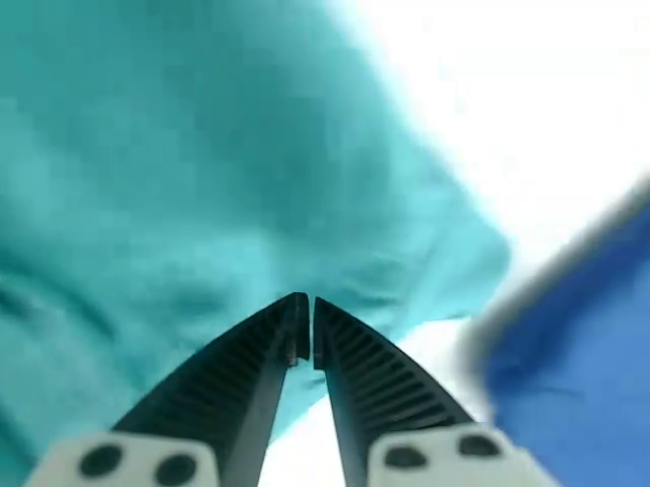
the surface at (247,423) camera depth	86 mm.
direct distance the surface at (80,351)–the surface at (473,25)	165 mm.
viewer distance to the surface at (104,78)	133 mm.
